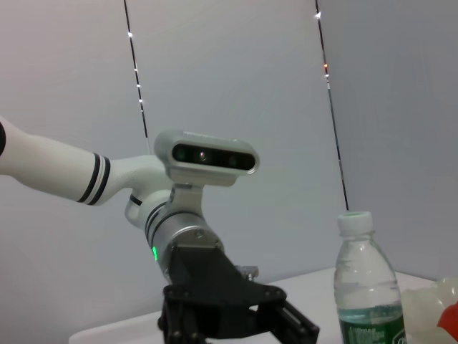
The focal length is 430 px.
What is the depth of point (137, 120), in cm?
84.5
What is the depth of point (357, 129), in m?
0.885
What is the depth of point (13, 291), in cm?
76.8
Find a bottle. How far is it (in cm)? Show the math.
Position in the image: (366, 289)
Edges: (334, 284), (394, 275)
Size in the image = sqrt((394 - 334)**2 + (284 - 275)**2) = 61 px
Actual size ~ 5.5 cm
Distance = focal length * actual size / size in the image = 430 * 5.5 / 61 = 38.8 cm
